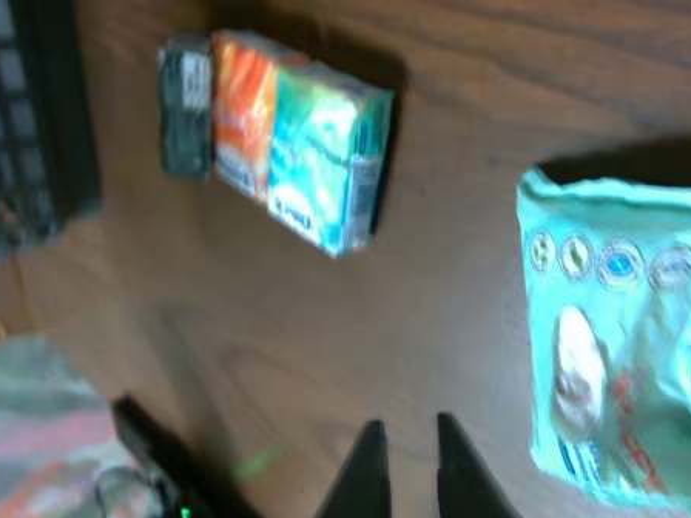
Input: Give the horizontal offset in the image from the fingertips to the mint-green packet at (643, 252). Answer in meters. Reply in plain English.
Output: The lateral shift required before the jaws line up with the mint-green packet at (643, 252) is 0.066m to the right.
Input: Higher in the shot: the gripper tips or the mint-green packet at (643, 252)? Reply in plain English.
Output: The mint-green packet at (643, 252) is higher in the shot.
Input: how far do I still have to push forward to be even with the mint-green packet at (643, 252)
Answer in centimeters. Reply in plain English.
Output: The approach-axis offset between the TCP and the mint-green packet at (643, 252) is 5.4cm.
